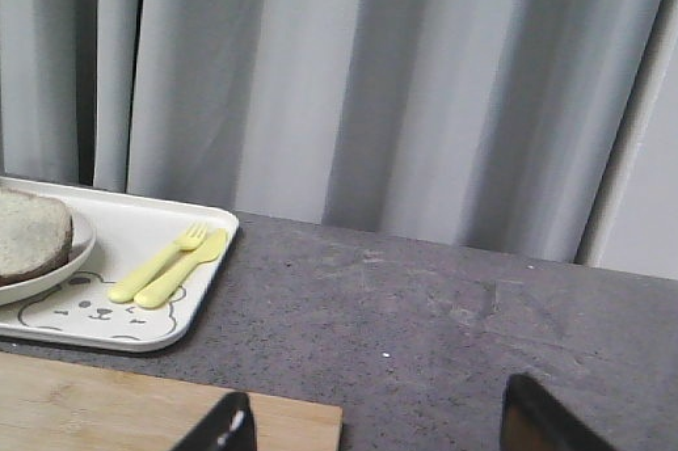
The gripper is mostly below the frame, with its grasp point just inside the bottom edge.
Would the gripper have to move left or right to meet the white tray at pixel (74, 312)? left
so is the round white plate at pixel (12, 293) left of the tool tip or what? yes
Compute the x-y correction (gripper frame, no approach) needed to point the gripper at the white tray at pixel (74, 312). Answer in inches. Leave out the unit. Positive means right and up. (-9, -6)
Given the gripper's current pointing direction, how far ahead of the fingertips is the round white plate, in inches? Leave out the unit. 13
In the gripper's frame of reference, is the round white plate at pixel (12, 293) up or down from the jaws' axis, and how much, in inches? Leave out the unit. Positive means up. -5
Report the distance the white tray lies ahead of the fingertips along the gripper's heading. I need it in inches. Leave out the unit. 14
